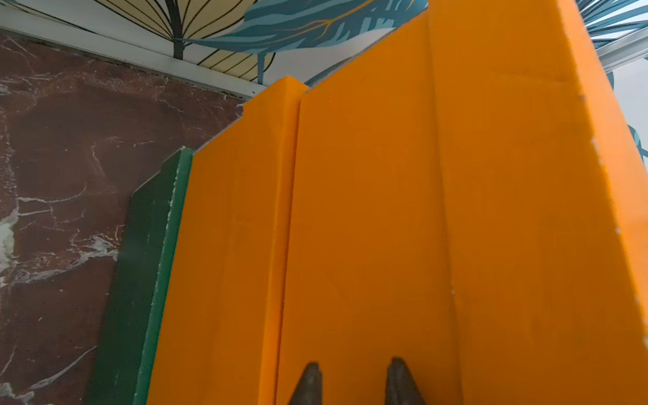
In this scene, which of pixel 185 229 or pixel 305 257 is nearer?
pixel 305 257

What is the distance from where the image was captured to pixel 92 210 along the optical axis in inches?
12.78

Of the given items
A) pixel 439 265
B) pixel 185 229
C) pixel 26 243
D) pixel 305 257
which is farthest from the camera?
pixel 26 243

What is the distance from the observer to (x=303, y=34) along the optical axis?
1.366ft

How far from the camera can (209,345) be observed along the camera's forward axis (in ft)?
0.58

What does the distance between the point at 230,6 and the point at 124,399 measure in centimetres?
32.7

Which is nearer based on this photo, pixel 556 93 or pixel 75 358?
pixel 556 93

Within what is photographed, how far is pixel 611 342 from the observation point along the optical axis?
0.213 feet

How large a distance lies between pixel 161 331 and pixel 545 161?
0.22m

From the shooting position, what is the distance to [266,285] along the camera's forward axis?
6.00 inches

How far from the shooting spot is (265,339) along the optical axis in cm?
14.6

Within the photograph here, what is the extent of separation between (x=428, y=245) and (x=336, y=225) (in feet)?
0.14

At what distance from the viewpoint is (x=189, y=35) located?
394mm

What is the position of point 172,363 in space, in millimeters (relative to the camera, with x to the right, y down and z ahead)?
(-81, 81, 205)

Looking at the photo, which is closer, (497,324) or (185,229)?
(497,324)

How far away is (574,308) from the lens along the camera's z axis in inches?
2.78

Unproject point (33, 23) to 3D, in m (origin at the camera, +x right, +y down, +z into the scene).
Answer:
(-0.265, -0.155, 0.335)

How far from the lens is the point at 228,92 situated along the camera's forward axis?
450 mm

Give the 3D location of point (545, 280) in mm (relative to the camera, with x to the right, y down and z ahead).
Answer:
(49, 16, 76)

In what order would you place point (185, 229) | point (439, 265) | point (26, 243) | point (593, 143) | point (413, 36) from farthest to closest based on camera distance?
point (26, 243), point (185, 229), point (413, 36), point (439, 265), point (593, 143)

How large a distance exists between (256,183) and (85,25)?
314 millimetres

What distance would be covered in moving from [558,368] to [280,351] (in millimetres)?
100

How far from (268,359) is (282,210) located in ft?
0.18
